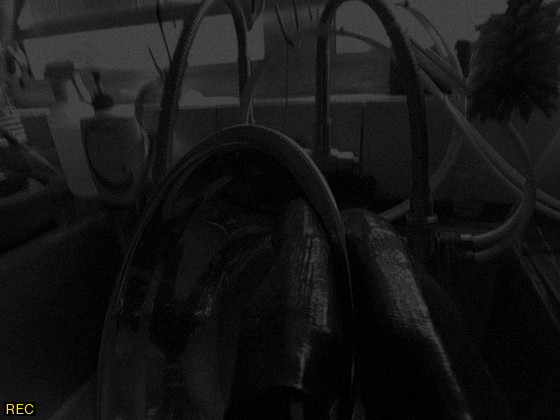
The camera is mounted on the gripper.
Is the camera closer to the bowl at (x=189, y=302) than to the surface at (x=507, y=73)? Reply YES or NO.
YES
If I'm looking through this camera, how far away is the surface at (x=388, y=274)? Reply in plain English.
Close to 2.5 inches.
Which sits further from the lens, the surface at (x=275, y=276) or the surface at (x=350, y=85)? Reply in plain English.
The surface at (x=350, y=85) is farther.
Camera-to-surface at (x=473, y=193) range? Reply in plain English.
I'd say 15.6 inches.
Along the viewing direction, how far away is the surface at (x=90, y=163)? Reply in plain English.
Somewhere near 20.6 inches.
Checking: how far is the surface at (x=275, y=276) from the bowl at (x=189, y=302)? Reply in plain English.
Somewhere around 5.1 inches.
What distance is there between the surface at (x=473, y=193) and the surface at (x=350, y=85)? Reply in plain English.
That's roughly 8.4 inches.
